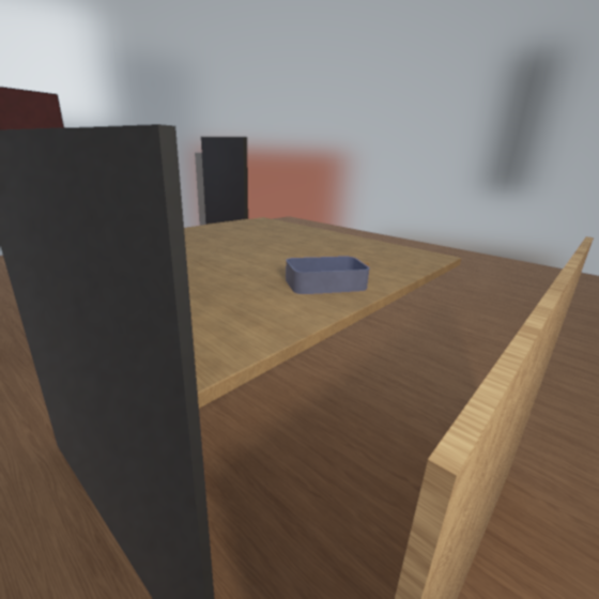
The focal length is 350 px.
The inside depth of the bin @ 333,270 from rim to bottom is 5.6 cm.
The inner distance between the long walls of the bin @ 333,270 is 12.9 cm.
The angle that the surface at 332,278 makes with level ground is 90 deg.
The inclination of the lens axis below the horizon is 22 deg.
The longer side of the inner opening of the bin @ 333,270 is 20.5 cm.
